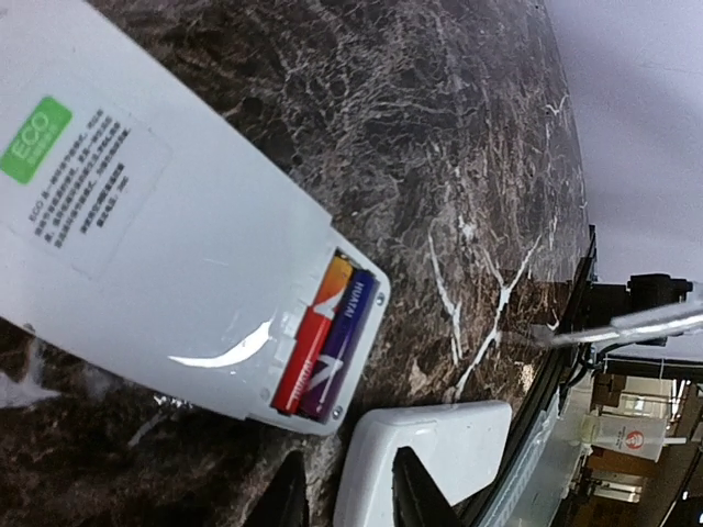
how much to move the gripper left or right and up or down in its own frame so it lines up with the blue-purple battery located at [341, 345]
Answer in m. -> It's 0.003 metres to the left and 0.027 metres up in the gripper's frame.
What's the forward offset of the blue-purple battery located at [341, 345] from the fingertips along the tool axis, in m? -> Approx. 0.020 metres.
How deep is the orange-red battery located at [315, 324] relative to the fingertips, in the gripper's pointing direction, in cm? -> Roughly 1.6 centimetres ahead of the tips.
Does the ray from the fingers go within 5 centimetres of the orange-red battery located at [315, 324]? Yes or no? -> yes
